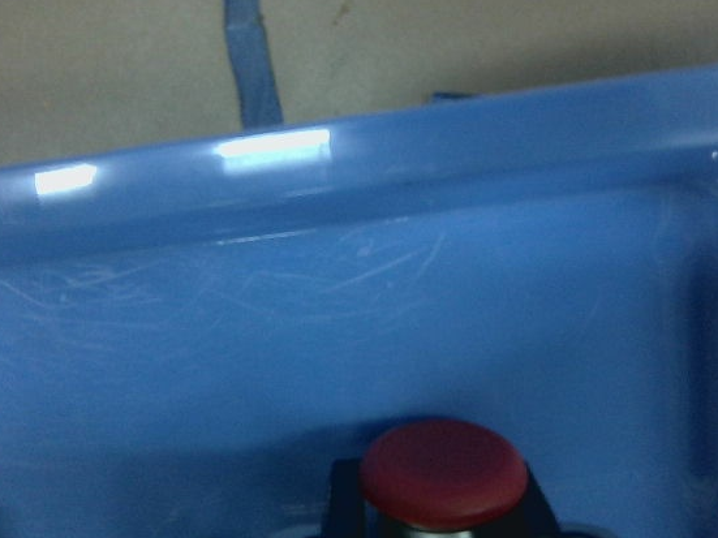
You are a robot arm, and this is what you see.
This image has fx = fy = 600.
Looking through the camera, point (86, 460) is about 0.159 metres away.
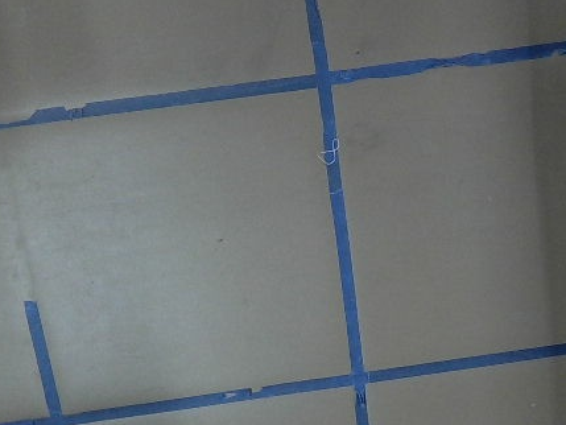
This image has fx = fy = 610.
Looking through the camera, point (223, 265) is about 0.476 metres away.
